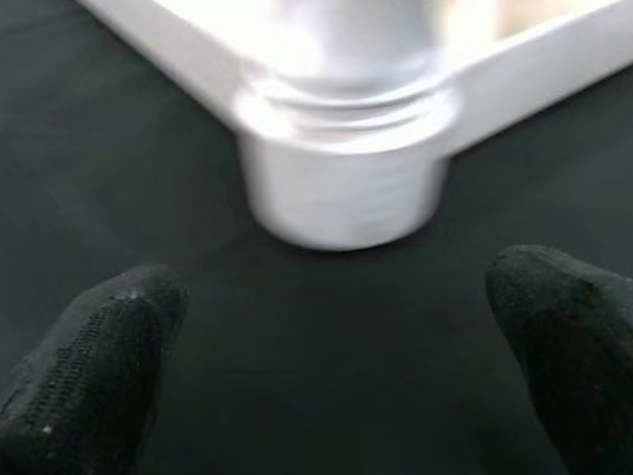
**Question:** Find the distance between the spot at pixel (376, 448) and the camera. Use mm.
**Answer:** The camera is 112 millimetres from the spot at pixel (376, 448).

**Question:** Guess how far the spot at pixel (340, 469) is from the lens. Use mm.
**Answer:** 109 millimetres.

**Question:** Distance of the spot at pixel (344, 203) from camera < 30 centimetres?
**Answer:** Yes

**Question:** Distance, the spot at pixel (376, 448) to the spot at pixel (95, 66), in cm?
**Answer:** approx 23.1 centimetres

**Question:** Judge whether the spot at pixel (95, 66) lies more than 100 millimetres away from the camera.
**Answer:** Yes

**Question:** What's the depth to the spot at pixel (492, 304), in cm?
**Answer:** Maybe 10.2 centimetres.

